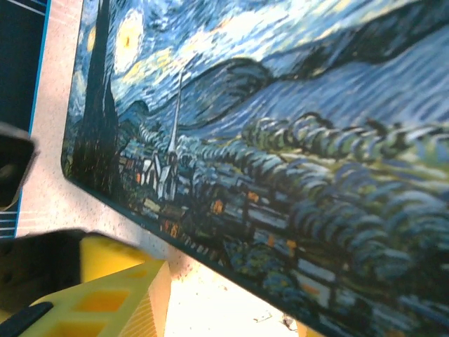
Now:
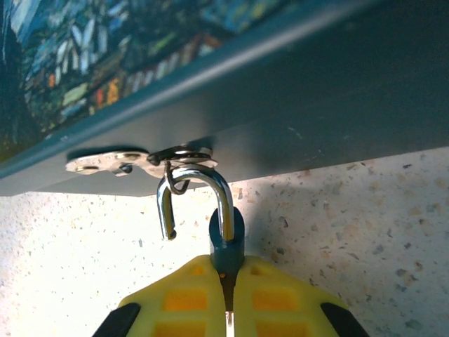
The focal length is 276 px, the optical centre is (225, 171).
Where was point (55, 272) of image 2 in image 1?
hidden
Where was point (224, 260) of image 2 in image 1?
moved
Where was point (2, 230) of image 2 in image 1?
[74, 215]
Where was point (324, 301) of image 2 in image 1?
on the gripper
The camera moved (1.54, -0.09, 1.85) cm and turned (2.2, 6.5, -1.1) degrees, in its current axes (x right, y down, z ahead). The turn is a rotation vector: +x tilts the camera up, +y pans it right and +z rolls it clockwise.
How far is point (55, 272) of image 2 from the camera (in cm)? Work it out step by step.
In image 1: hidden, so can't triangulate
Depth by eye ≈ 20.3 cm
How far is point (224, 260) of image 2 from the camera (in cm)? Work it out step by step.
In image 1: it moved, so can't triangulate
Depth by eye ≈ 8.1 cm
